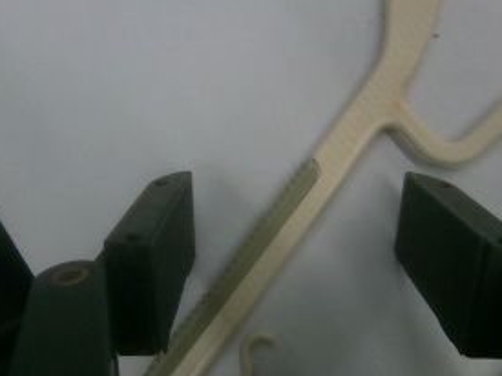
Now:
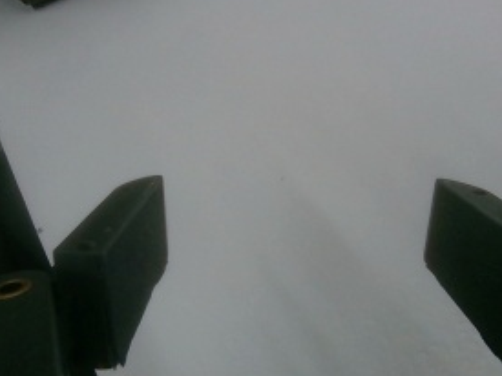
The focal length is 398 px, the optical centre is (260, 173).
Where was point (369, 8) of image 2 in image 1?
out of view
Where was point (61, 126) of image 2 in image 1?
out of view
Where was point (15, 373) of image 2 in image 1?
on the gripper
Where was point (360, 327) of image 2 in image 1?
out of view
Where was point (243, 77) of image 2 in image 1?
out of view
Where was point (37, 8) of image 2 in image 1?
out of view
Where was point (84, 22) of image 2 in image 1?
out of view
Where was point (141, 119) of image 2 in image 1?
out of view
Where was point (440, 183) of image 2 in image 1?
on the gripper
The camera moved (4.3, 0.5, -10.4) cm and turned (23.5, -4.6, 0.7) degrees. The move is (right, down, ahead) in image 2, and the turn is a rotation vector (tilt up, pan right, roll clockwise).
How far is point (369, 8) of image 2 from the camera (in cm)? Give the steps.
In image 1: out of view, so can't triangulate
Estimated depth ≈ 28.8 cm
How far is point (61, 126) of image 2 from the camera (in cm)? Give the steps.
In image 1: out of view, so can't triangulate
Estimated depth ≈ 25.9 cm
